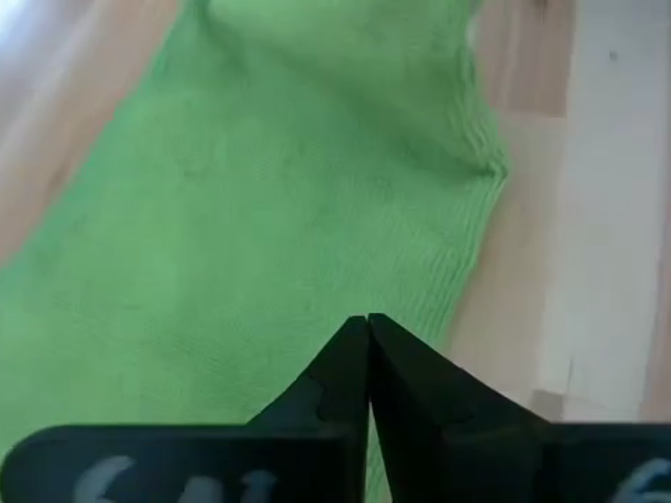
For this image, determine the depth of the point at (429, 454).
Roughly 62 millimetres from the viewpoint.
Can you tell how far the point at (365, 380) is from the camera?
About 72 millimetres.
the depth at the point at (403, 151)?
About 164 millimetres.
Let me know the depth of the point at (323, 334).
Around 142 millimetres.
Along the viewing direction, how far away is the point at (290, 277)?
Somewhere near 150 millimetres.
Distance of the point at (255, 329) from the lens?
144 millimetres from the camera.
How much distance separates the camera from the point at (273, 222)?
Somewhere near 158 millimetres.
